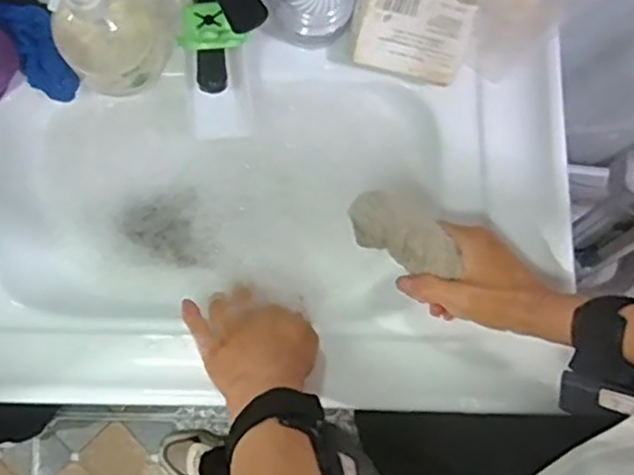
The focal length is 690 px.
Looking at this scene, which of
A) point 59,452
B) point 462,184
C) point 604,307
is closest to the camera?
point 604,307

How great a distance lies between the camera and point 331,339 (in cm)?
58.6

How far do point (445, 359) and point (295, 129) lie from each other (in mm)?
244

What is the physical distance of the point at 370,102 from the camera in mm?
646

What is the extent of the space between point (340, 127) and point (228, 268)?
169 millimetres

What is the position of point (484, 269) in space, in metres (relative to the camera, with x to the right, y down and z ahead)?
(0.125, 0.024, 0.534)

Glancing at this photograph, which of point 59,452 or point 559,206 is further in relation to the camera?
point 59,452

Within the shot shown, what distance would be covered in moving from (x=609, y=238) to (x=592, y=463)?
684 millimetres

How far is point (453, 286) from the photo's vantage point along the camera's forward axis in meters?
0.536

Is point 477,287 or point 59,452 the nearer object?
point 477,287

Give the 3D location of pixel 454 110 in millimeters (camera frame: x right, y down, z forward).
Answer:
(123, -114, 635)

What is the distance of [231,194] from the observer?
657 millimetres

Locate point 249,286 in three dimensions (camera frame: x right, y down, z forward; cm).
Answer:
(-6.1, 4.3, 61.8)

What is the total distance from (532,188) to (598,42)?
0.744 meters

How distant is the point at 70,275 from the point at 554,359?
42.1cm

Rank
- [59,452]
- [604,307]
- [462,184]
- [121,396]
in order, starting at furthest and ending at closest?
[59,452], [462,184], [121,396], [604,307]

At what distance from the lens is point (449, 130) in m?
0.634

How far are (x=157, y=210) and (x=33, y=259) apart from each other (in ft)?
0.401

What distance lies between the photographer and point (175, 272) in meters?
0.646

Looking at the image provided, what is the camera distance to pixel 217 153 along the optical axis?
65.5 centimetres

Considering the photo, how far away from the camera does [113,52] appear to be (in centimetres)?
59.3

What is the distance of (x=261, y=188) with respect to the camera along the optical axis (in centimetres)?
65.4

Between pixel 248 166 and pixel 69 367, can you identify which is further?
pixel 248 166
